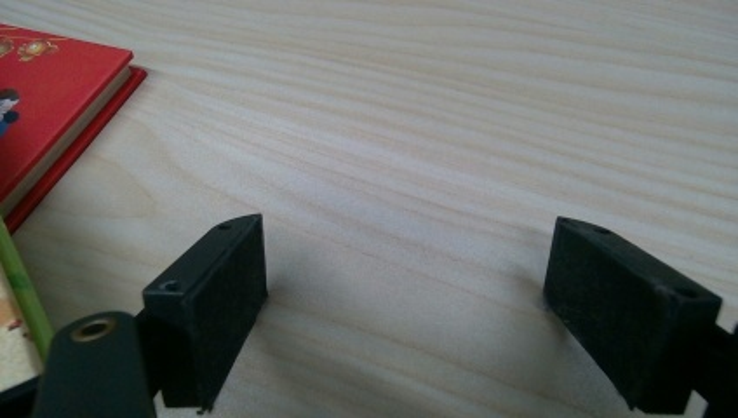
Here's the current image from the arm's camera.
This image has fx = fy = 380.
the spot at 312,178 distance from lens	12.1 cm
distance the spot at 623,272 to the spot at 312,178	8.6 cm
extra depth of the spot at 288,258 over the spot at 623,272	4.0 cm
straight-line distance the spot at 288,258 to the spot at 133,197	5.4 cm
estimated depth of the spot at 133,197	11.7 cm
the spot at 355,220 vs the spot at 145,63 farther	the spot at 145,63
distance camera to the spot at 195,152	12.6 cm
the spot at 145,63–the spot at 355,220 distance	10.9 cm
